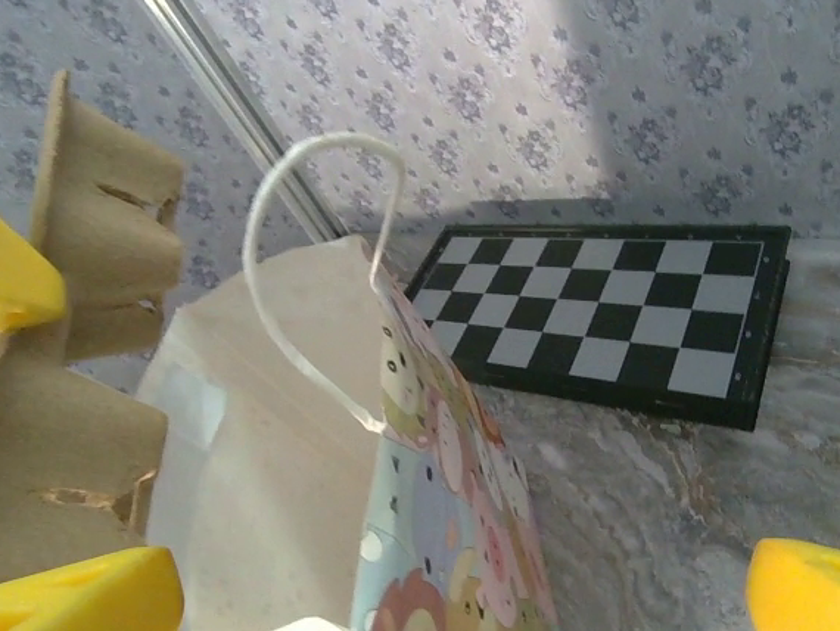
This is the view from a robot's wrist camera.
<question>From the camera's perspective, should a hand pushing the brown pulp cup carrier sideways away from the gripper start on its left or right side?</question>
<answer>right</answer>
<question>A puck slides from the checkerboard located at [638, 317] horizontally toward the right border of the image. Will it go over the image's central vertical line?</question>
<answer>no</answer>
